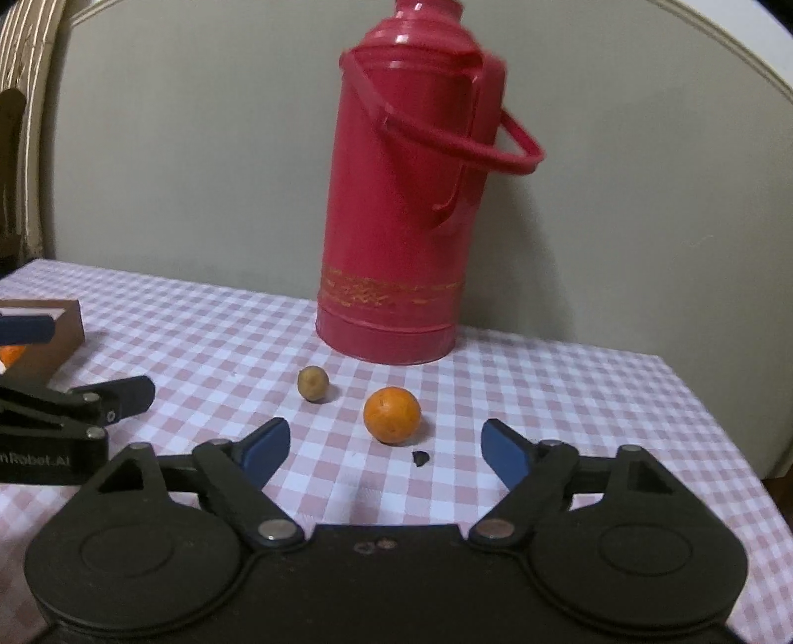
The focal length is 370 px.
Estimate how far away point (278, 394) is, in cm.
28.2
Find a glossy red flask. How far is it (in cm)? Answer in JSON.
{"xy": [411, 198], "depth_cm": 28.5}
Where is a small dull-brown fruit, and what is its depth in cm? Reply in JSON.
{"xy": [313, 383], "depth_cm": 26.9}
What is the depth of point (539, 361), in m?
0.39
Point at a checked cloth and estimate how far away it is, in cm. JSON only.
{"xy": [545, 396], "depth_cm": 32.6}
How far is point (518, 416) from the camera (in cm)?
29.5
